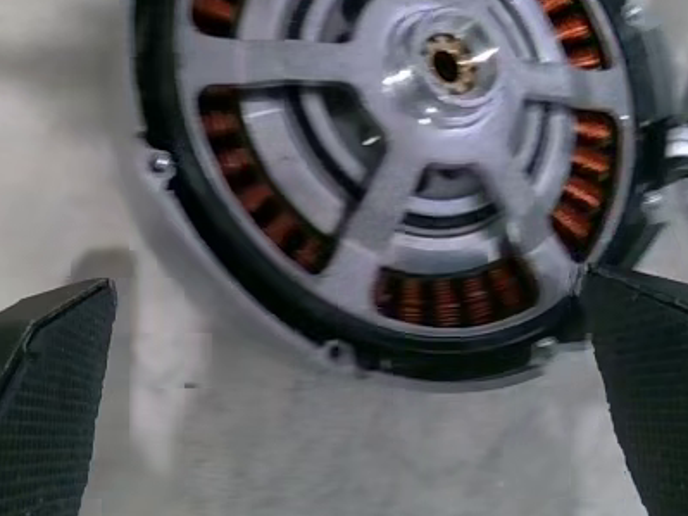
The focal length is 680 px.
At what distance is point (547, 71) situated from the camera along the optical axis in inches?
4.63

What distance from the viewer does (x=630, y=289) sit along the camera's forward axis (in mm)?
90

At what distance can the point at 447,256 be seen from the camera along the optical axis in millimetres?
107

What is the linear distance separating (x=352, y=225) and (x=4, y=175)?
5.6 cm

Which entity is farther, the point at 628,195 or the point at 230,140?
the point at 628,195

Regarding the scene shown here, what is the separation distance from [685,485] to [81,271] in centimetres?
8.8

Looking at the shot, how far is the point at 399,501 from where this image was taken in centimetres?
12.4

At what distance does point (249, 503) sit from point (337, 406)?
0.073 ft

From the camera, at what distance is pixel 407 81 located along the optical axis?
10.4cm

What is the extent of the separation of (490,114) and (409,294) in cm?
3.2

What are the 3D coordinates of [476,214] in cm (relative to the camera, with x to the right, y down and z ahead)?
(2.1, -0.7, 11.0)

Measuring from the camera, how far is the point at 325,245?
100 mm

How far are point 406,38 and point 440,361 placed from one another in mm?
50

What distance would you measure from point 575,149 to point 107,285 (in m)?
0.08

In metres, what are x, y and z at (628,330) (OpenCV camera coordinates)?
(0.036, 0.009, 0.090)

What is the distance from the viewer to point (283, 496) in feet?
0.38

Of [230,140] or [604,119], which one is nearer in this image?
[230,140]

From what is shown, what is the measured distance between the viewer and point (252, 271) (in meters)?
0.10

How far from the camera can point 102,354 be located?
9.3cm

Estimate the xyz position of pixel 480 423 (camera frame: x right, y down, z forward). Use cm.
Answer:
(2.6, 3.2, 13.3)
